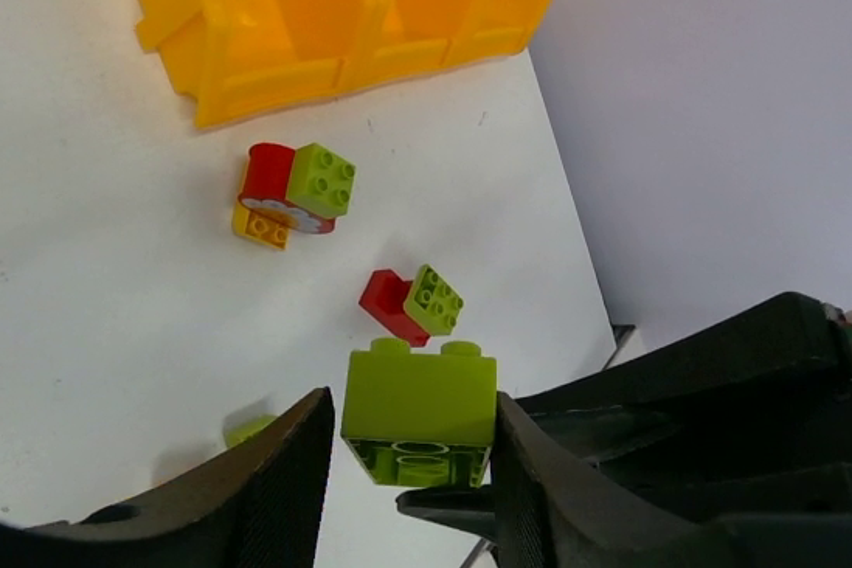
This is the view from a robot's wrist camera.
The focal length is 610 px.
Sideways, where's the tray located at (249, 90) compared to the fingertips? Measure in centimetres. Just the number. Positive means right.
-10.4

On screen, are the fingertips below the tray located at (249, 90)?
yes

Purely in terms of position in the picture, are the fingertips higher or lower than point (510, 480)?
higher

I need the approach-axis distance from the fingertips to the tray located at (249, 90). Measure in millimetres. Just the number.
248

